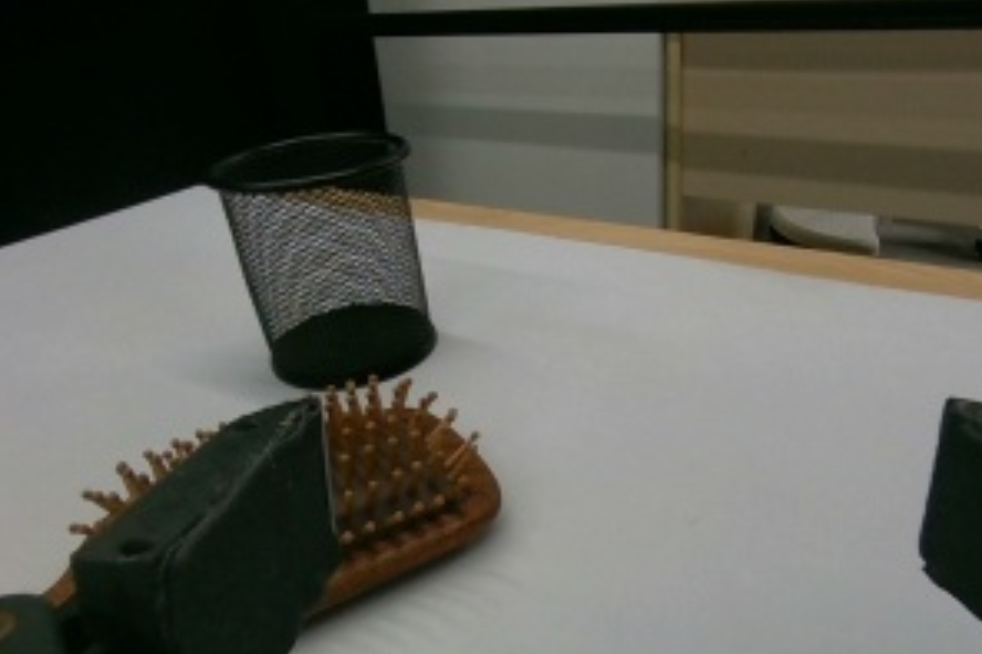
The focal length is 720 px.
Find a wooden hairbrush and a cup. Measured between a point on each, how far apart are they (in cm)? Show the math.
Wooden hairbrush: pixel (416, 489), depth: about 23.4 cm
Cup: pixel (313, 190), depth: about 29.8 cm
Gap across the image: about 12.7 cm
Depth gap = 29.8 - 23.4 = 6.4 cm
Distance = sqrt(gap across the image^2 + depth gap^2) = sqrt(12.7^2 + 6.4^2) = 14.2 cm
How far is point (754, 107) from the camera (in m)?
1.39
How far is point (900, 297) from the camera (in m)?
0.38
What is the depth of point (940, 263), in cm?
184.3
